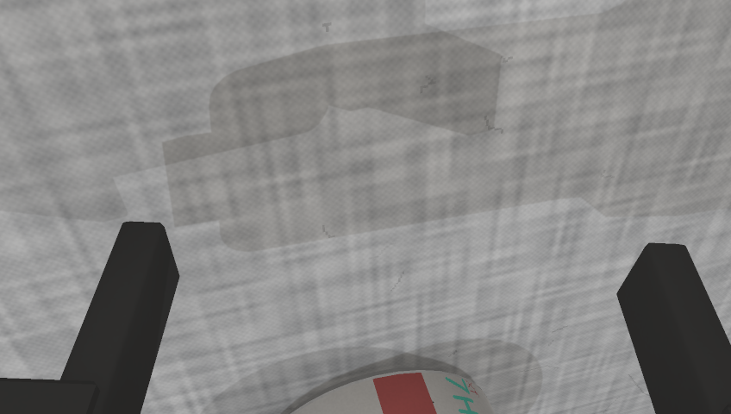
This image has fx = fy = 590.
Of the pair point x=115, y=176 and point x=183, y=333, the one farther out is point x=183, y=333.
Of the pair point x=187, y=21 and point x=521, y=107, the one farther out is point x=521, y=107.
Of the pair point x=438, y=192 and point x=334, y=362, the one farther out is point x=334, y=362.
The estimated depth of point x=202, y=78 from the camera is eleven centimetres.
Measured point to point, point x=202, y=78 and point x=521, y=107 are seven centimetres apart.
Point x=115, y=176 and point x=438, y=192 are seven centimetres apart.
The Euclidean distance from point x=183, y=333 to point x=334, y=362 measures five centimetres.
